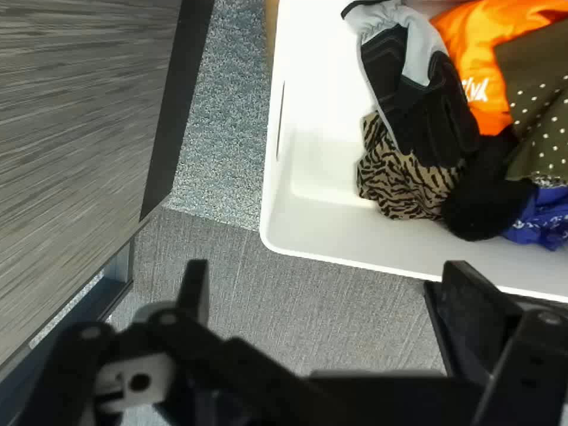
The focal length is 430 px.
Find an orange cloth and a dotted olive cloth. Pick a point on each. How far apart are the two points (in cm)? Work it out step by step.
Orange cloth: pixel (486, 22), depth ≈ 45.2 cm
Dotted olive cloth: pixel (564, 105), depth ≈ 43.9 cm
Difference across the image ≈ 11.5 cm
Depth difference = 45.2 - 43.9 = 1.3 cm
Total distance = sqrt(difference across the image^2 + depth difference^2) = sqrt(11.5^2 + 1.3^2) = 11.6 cm
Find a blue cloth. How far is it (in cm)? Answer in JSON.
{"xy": [562, 207], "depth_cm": 50.2}
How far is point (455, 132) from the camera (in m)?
0.501
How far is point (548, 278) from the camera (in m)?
0.482
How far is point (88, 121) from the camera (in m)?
0.749
